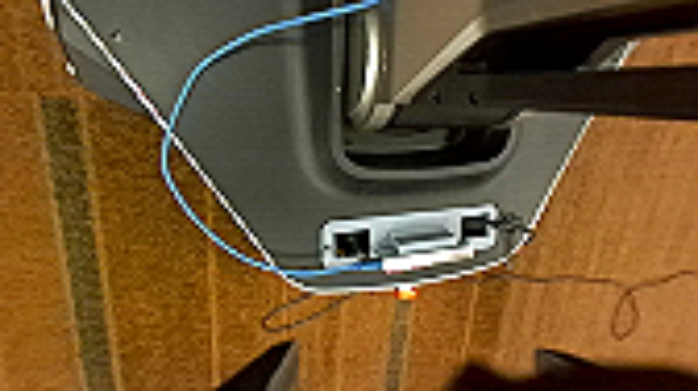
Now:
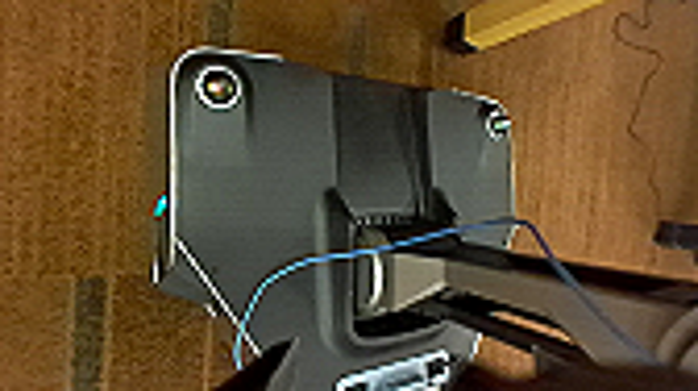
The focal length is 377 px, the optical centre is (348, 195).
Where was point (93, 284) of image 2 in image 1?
[60, 106]
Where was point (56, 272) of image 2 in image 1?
[12, 88]
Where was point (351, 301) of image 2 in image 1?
[338, 105]
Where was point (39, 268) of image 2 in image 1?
out of view
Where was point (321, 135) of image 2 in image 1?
out of view
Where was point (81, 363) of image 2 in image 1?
[66, 197]
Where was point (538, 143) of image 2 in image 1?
out of view
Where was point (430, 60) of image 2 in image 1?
out of view
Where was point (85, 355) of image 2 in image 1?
[68, 188]
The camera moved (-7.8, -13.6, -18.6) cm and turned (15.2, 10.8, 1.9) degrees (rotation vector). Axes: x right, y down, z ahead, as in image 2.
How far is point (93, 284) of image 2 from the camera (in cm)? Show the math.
In image 1: (60, 106)
Lens distortion: small
Corrected for the turn = (60, 106) rotated by (-15.2, -10.8, -1.9) degrees = (-64, 213)
Shift in x = -64 − 93 = -157 px
Pixels from centre = -64 − 348 = -412 px
Depth = (focal length × move right − pixels from centre × move ahead) / shift = (377 × (-7.8) − (-412) × (-18.6)) / (-157) = (-2940.6 − 7663.2) / (-157) = -10603.8 / (-157) = 67.5 cm
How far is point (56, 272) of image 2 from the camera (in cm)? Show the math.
In image 1: (12, 88)
Lens distortion: small
Corrected for the turn = (12, 88) rotated by (-15.2, -10.8, -1.9) degrees = (-127, 194)
Shift in x = -127 − 56 = -183 px
Pixels from centre = -127 − 348 = -475 px
Depth = (focal length × move right − pixels from centre × move ahead) / shift = (377 × (-7.8) − (-475) × (-18.6)) / (-183) = (-2940.6 − 8835) / (-183) = -11775.6 / (-183) = 64.3 cm
